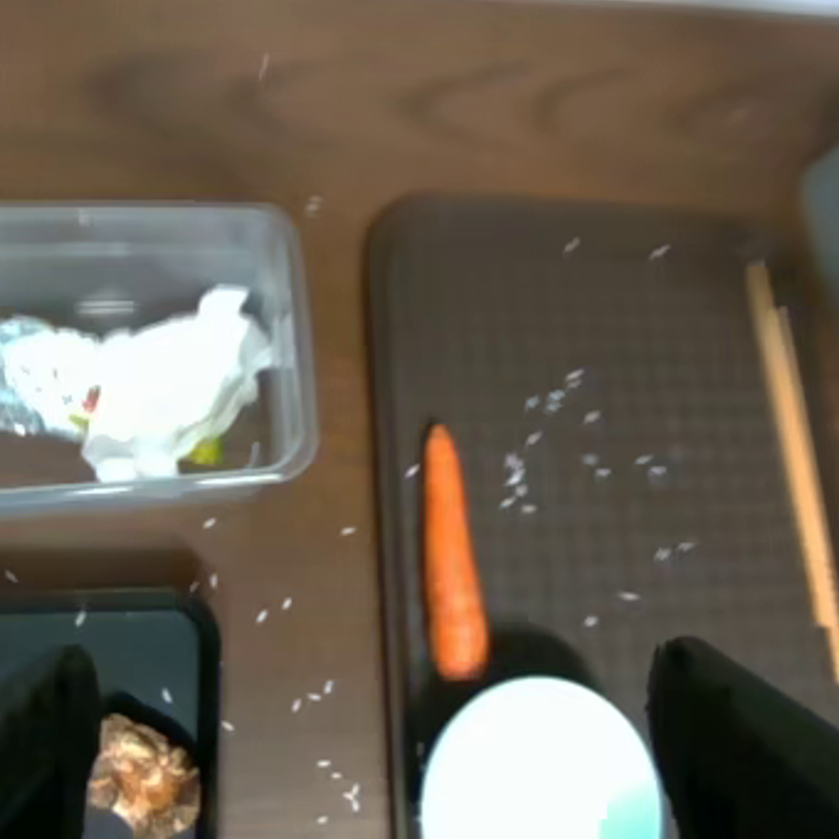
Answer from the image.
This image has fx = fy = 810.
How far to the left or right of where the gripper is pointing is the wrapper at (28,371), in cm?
17.6 to the left

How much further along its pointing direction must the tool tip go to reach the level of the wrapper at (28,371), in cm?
29.7

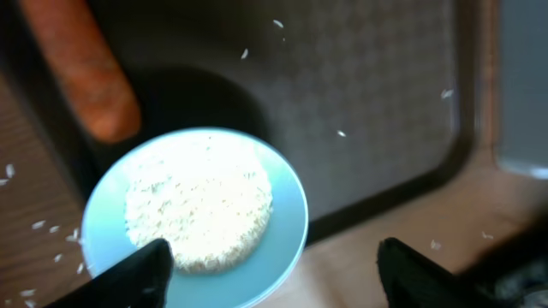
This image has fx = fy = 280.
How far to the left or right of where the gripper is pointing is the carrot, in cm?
9.2 to the left

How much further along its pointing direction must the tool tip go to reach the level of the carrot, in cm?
6.8

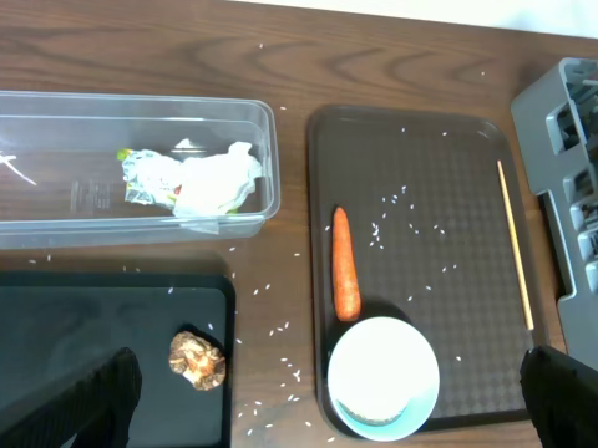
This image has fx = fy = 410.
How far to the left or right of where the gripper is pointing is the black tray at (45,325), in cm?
28.9 to the left

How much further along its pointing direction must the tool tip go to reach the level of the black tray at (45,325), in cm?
24.5

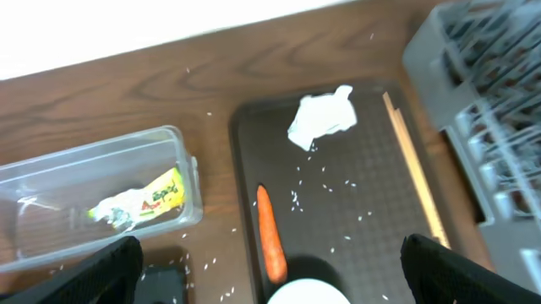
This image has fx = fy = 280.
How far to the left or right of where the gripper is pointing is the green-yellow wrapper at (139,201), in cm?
19.9 to the left

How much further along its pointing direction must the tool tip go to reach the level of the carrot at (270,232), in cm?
22.7

